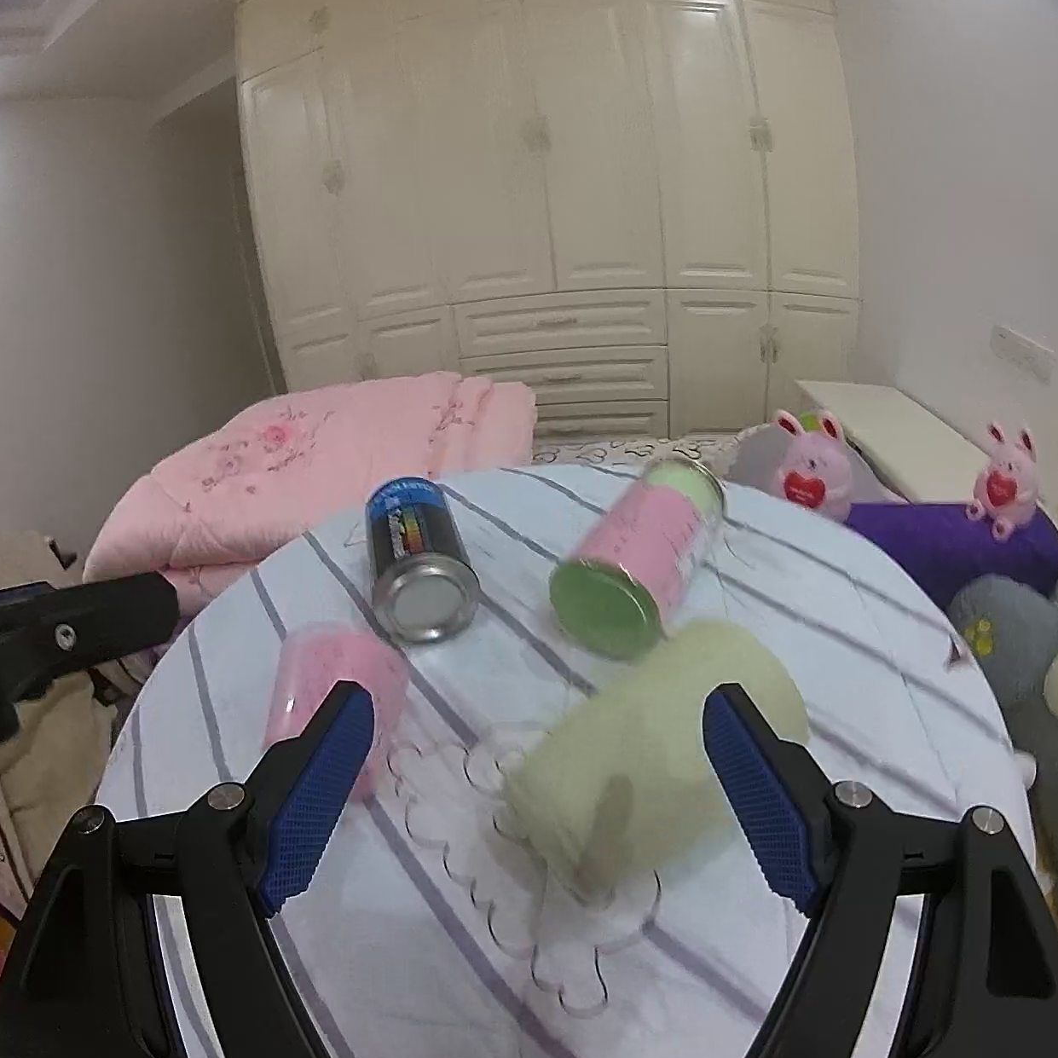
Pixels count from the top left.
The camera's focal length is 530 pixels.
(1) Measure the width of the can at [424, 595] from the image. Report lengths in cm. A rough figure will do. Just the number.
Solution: 6
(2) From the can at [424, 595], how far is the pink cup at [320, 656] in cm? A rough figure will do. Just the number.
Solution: 8
